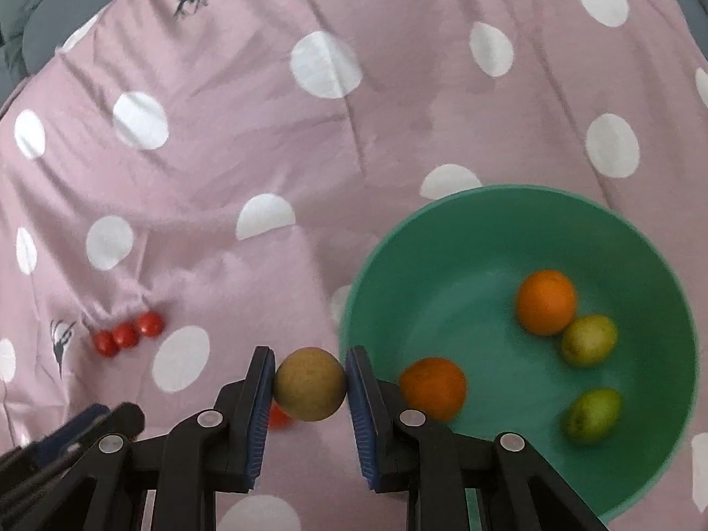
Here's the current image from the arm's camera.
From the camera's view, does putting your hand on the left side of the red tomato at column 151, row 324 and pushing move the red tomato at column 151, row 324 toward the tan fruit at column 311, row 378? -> yes
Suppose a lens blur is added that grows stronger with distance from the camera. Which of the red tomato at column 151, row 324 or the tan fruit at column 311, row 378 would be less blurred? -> the tan fruit
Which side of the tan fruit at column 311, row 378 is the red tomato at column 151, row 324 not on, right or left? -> right
